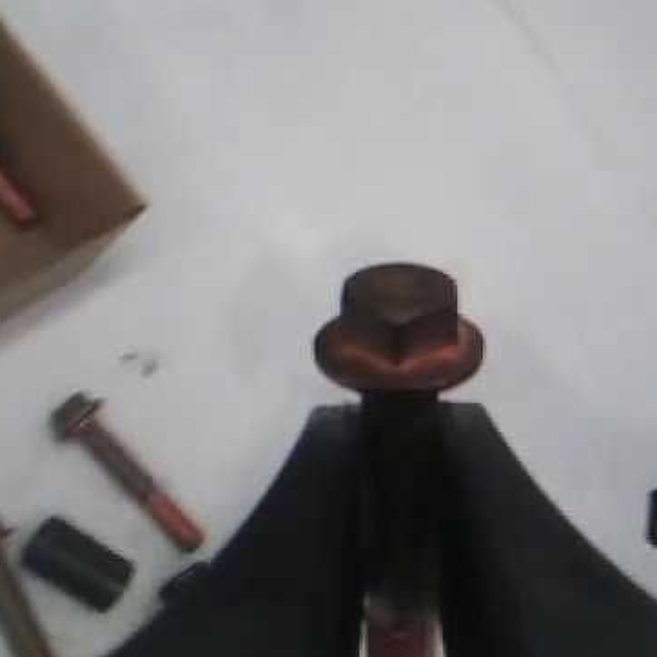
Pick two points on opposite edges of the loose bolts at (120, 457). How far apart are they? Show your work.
Physical span ≈ 7.8 cm
Opposite edges: (62, 403), (201, 531)
Apparent span = √((201 − 62)² + (531 − 403)²) = 189 px
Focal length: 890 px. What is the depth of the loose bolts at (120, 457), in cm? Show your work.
Depth = focal length × physical span / apparent span = 890 × 7.8 / 189 = 36.7 cm
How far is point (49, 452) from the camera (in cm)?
35.5
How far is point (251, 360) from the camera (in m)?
0.466
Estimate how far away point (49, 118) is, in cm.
37.5
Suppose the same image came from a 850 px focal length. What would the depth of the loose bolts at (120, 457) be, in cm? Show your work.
Depth = focal length × physical span / apparent span = 850 × 7.8 / 189 = 35.1 cm
